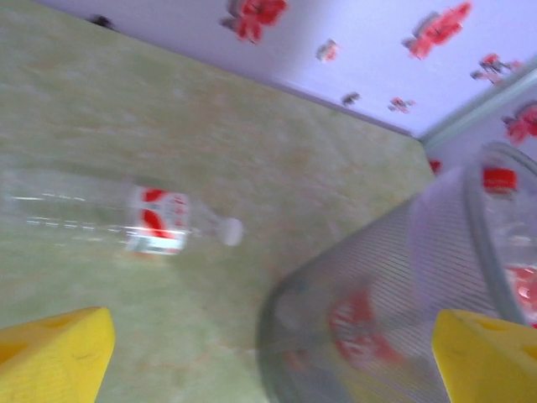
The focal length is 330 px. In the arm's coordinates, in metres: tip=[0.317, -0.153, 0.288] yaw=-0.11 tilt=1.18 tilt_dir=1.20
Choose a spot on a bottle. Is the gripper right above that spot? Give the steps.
Bottle: pixel (65, 199)
Going straight down, the gripper lands at: (108, 380)
Error right in the image ≈ -0.086 m
Error up in the image ≈ 0.160 m
Image right, in the arm's axes = (cos(yaw), sin(yaw)) = (cos(-0.11), sin(-0.11)) = (0.994, -0.110)
Image up, in the arm's axes = (-sin(yaw), cos(yaw)) = (0.110, 0.994)
Move = error right × image right + error up × image up = -0.086 × (0.994, -0.110) + 0.160 × (0.110, 0.994) = (-0.068, 0.169) m
Target = tip + move = (0.317, -0.153) + (-0.068, 0.169) = (0.249, 0.016) m
Distance to move = √((-0.068)² + 0.169²) = 0.182 m
Lined up (within 0.02 m)? 0.182 ≥ 0.02, so no
